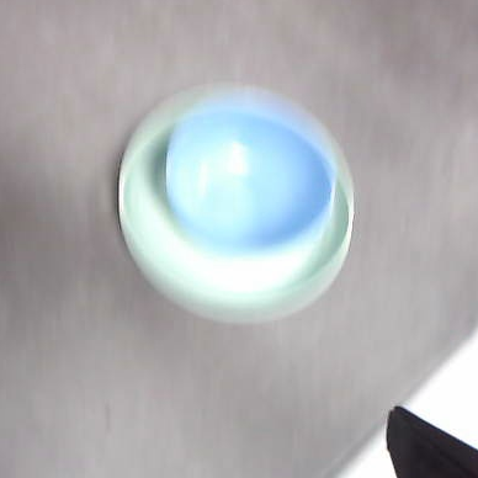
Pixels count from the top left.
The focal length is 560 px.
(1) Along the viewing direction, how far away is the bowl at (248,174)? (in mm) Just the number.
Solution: 490
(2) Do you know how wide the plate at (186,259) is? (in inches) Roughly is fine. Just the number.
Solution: 8
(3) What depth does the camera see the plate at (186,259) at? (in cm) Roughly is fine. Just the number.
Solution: 46
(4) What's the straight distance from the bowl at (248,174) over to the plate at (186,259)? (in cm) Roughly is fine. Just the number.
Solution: 10
